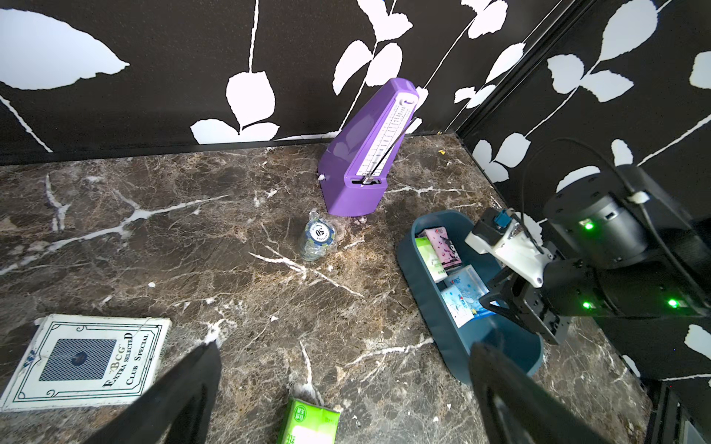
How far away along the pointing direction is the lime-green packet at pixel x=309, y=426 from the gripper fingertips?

0.068 m

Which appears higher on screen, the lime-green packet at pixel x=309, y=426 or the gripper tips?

the gripper tips

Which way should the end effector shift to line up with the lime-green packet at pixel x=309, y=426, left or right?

left

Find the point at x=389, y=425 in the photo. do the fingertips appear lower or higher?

higher

